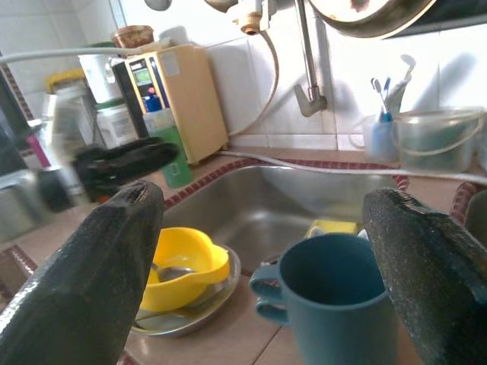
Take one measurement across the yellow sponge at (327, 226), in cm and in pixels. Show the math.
Real size ≈ 9.9 cm
Edge pixels: (309, 228), (358, 225)
Size in pixels = √((358 − 309)² + (228 − 225)²) = 49 px
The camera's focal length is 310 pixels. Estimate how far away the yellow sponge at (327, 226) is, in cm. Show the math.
Depth = focal length × real size ÷ size in pixels = 310 × 9.9 ÷ 49 = 62.6 cm
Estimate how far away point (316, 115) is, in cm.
68.5
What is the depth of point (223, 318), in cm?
32.0
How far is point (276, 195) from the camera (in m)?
0.739
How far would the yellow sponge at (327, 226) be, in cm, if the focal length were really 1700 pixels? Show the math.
Depth = focal length × real size ÷ size in pixels = 1700 × 9.9 ÷ 49 = 343.5 cm
